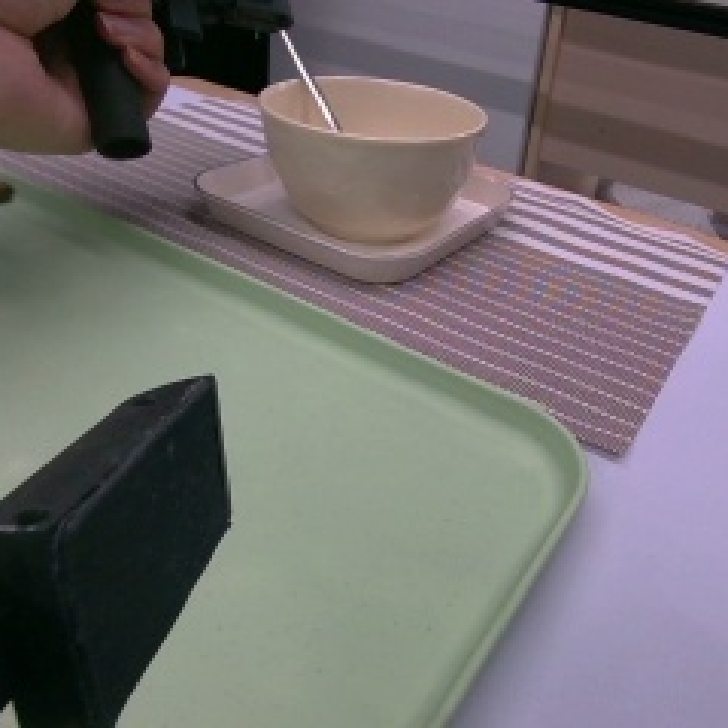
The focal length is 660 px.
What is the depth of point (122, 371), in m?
0.246
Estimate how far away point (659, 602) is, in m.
0.194
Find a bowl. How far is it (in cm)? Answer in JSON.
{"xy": [371, 177], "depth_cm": 31.8}
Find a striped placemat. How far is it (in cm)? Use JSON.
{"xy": [559, 310], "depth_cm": 33.2}
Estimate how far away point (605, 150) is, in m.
1.474
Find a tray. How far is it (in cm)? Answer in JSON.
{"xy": [7, 313], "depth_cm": 26.7}
